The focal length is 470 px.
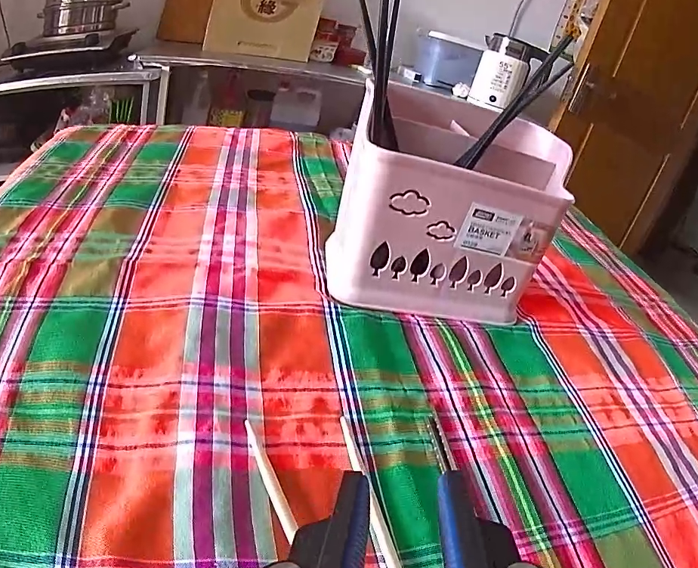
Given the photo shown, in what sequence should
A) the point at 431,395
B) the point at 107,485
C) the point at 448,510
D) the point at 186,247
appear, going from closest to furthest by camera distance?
the point at 448,510
the point at 107,485
the point at 431,395
the point at 186,247

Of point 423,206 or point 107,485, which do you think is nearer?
point 107,485

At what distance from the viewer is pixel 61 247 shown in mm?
300

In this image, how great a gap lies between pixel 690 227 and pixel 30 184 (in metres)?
4.01

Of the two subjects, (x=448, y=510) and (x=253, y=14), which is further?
(x=253, y=14)

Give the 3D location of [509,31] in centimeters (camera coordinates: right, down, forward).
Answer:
(57.1, -100.5, 153.4)

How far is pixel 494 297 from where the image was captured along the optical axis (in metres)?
0.33

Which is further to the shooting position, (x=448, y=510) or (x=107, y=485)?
(x=107, y=485)

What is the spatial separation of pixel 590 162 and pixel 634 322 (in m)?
1.28

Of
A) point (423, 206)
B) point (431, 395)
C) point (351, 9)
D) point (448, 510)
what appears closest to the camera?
point (448, 510)

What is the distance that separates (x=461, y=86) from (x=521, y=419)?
129.7cm

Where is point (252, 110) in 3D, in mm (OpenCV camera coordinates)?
(-325, -579, 1442)

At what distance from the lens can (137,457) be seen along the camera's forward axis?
0.607 ft

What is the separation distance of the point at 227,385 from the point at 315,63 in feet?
4.14

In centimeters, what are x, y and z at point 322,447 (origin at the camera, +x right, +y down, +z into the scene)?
(-1.4, 7.8, 21.3)

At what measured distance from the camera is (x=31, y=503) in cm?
15.0

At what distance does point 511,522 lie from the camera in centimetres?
19.5

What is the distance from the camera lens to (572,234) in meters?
0.56

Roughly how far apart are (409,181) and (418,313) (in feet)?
0.32

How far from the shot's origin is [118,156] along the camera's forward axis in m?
0.46

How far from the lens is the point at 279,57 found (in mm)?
1238

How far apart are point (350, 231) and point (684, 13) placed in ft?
5.58

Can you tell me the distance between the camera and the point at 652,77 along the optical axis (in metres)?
1.27
